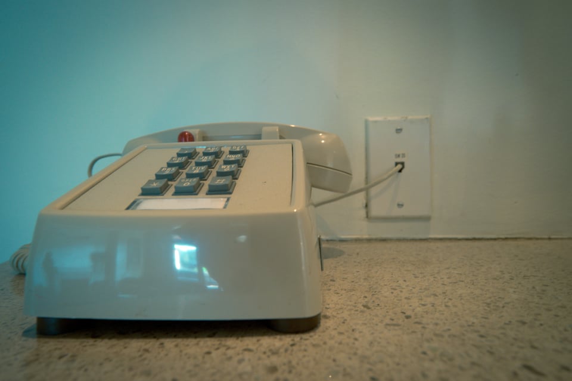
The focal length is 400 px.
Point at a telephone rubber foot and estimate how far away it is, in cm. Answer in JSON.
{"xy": [295, 324], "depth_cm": 22.8}
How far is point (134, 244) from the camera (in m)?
0.232
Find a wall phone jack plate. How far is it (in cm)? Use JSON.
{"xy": [389, 155], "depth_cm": 47.2}
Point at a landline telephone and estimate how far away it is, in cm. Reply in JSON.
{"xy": [190, 229], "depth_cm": 23.1}
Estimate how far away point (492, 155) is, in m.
0.469
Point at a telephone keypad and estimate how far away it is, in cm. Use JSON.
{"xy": [199, 172], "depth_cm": 28.1}
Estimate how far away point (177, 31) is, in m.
0.485
